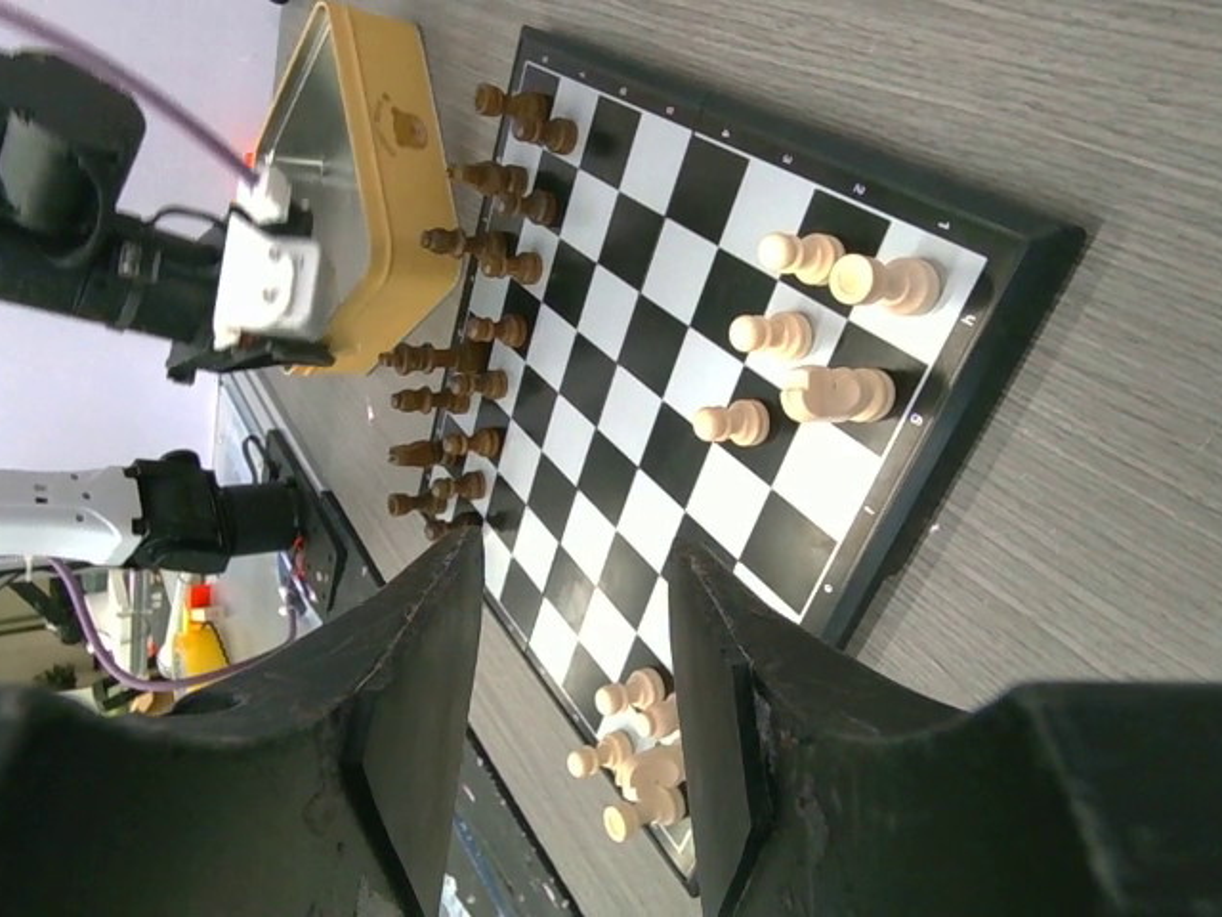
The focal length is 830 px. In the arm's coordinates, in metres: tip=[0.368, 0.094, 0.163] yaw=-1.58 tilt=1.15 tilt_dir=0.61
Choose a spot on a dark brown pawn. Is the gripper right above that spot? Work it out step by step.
Dark brown pawn: pixel (428, 501)
Going straight down, the gripper lands at: (984, 504)
Gap right in the picture ≈ -0.316 m
Gap up in the picture ≈ -0.022 m
Picture right, in the arm's axes = (cos(yaw), sin(yaw)) = (cos(-1.58), sin(-1.58)) = (-0.009, -1.000)
Picture up, in the arm's axes = (-sin(yaw), cos(yaw)) = (1.000, -0.009)
Move = gap right * picture right + gap up * picture up = -0.316 * (-0.009, -1.000) + (-0.022) * (1.000, -0.009) = (-0.019, 0.316) m
Goal = tip + move = (0.368, 0.094) + (-0.019, 0.316) = (0.349, 0.410) m
Length of the move = sqrt((-0.019)^2 + 0.316^2) = 0.317 m
Lined up (within 0.02 m)? 0.317 >= 0.02, so no
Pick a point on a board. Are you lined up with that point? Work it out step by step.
Board: pixel (692, 176)
Going straight down, the gripper lands at: (984, 504)
Gap right in the picture ≈ -0.105 m
Gap up in the picture ≈ 0.116 m
Picture right, in the arm's axes = (cos(yaw), sin(yaw)) = (cos(-1.58), sin(-1.58)) = (-0.009, -1.000)
Picture up, in the arm's axes = (-sin(yaw), cos(yaw)) = (1.000, -0.009)
Move = gap right * picture right + gap up * picture up = -0.105 * (-0.009, -1.000) + 0.116 * (1.000, -0.009) = (0.117, 0.104) m
Goal = tip + move = (0.368, 0.094) + (0.117, 0.104) = (0.485, 0.198) m
Length of the move = sqrt(0.117^2 + 0.104^2) = 0.157 m
Lined up (within 0.02 m)? 0.157 >= 0.02, so no
